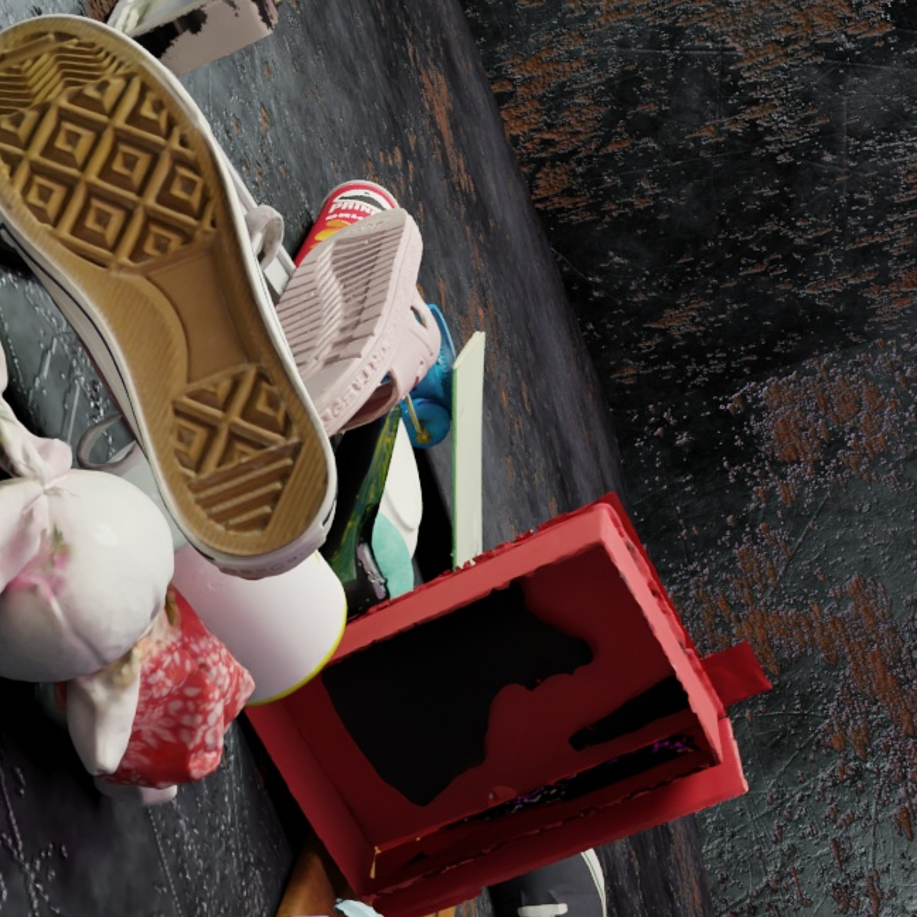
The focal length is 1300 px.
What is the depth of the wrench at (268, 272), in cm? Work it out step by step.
Edge pixels: (201, 113), (343, 431)
Actual size across the view ≈ 20.0 cm
Apparent size = √((343 - 201)² + (431 - 113)²) = 348 px
Depth = focal length × actual size / apparent size = 1300 × 20.0 / 348 = 74.7 cm
